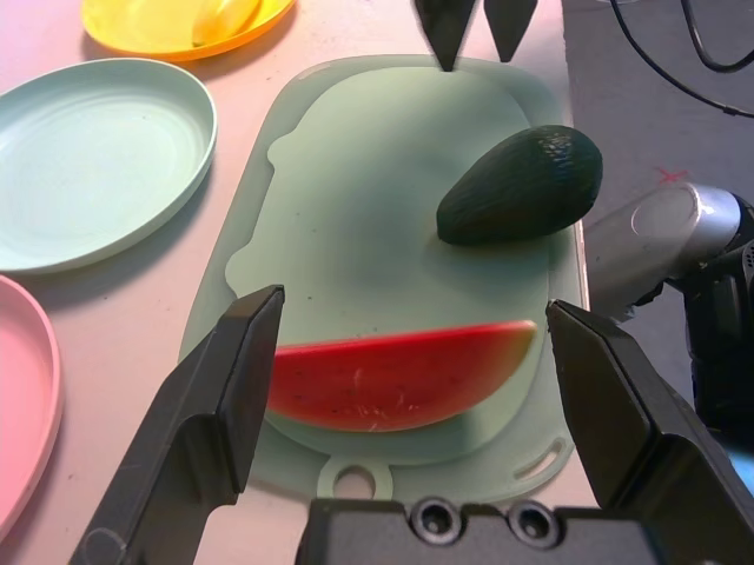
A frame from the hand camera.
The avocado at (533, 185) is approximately 5.7 centimetres in width.
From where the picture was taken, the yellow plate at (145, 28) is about 40.6 centimetres away.
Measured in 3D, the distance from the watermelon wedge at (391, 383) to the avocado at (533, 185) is 14.1 centimetres.
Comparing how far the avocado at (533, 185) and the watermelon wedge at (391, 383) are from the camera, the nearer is the watermelon wedge.
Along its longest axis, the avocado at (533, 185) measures 8.4 centimetres.
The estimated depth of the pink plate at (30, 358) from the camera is 23.8 centimetres.
